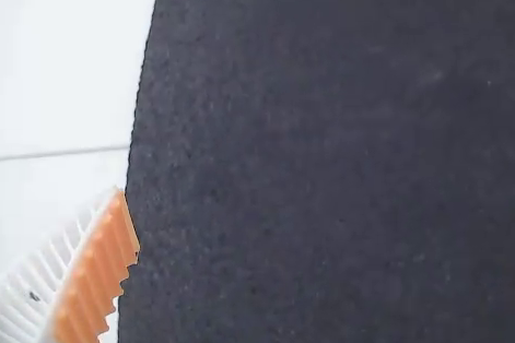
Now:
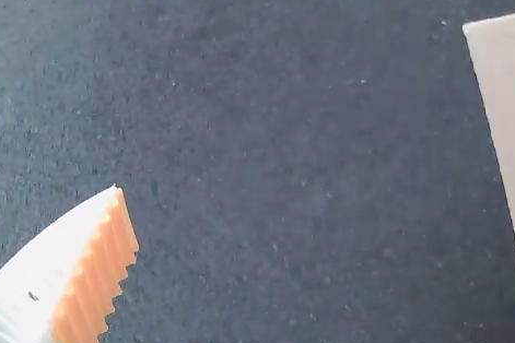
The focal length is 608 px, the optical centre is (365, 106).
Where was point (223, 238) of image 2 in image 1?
out of view
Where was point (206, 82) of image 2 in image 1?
out of view
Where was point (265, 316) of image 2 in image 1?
out of view
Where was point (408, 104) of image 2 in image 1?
out of view
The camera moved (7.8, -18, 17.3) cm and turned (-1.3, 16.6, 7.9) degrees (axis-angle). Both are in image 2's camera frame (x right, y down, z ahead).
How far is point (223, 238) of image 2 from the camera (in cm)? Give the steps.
Match in image 1: out of view, so can't triangulate
Depth by eye ≈ 27.8 cm
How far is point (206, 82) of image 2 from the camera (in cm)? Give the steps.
Match in image 1: out of view, so can't triangulate
Depth by eye ≈ 31.7 cm
